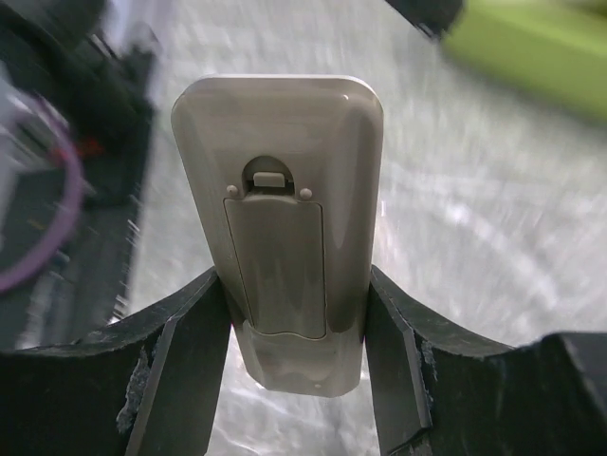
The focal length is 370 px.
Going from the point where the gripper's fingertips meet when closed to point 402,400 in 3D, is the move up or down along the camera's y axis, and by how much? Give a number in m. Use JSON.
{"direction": "down", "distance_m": 0.019}

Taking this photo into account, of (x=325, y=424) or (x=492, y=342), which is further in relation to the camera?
(x=325, y=424)

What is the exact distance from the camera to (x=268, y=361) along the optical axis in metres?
0.14

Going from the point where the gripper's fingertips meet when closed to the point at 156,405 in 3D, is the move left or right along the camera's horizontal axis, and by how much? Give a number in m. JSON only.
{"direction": "left", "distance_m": 0.027}

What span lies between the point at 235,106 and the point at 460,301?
24.1 cm

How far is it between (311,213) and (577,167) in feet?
1.05

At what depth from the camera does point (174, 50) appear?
0.43m

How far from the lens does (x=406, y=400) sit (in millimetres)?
77

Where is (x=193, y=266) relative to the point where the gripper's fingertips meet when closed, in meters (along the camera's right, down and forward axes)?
(-0.089, 0.014, 0.149)

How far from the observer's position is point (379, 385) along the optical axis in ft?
0.35

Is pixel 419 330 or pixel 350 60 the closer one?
pixel 419 330

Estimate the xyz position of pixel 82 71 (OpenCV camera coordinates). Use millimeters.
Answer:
(-179, -121, 289)

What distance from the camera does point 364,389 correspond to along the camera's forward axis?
9.72 inches

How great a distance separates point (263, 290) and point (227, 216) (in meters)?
0.03

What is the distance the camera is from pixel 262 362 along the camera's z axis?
14.0 cm

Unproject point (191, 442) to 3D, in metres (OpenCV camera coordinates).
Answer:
(-0.031, 0.057, 0.097)

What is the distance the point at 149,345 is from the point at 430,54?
0.41 meters

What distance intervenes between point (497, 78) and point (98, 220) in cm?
38.9

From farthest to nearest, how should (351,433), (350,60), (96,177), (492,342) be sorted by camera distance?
(350,60) > (96,177) > (351,433) > (492,342)

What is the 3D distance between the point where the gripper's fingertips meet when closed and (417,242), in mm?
169

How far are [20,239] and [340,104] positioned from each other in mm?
350

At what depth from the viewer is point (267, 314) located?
12.1cm

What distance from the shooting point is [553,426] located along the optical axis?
0.04m

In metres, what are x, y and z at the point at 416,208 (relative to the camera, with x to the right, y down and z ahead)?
(0.088, -0.014, 0.307)

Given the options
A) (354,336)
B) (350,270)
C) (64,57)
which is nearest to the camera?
(350,270)

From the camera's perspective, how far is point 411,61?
389 millimetres
